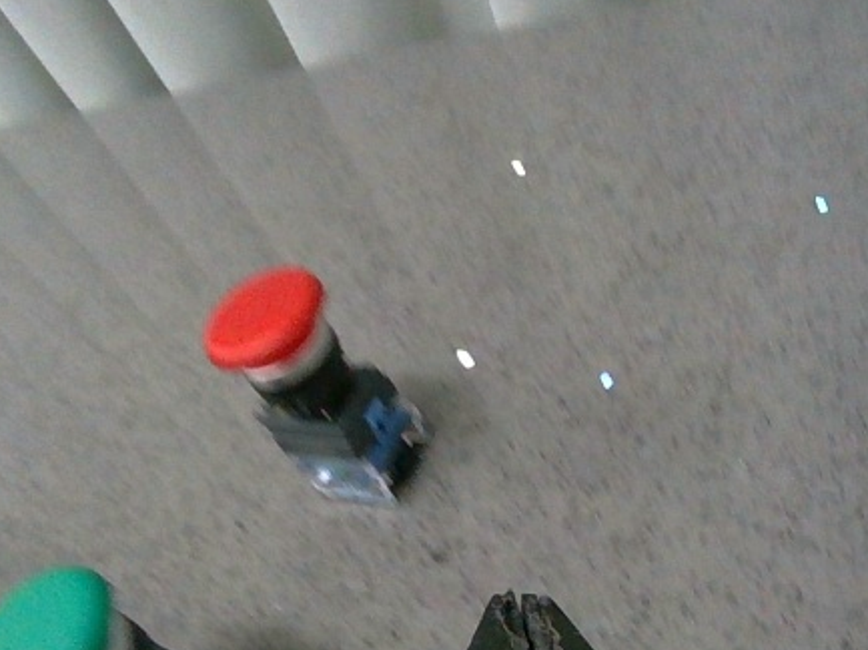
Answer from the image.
Input: What's the minimum gripper opening that fits around the red button at <263, 319>?
Output: 37mm.
Input: What's the camera depth reading for the red button at <263, 319>?
Output: 219mm.
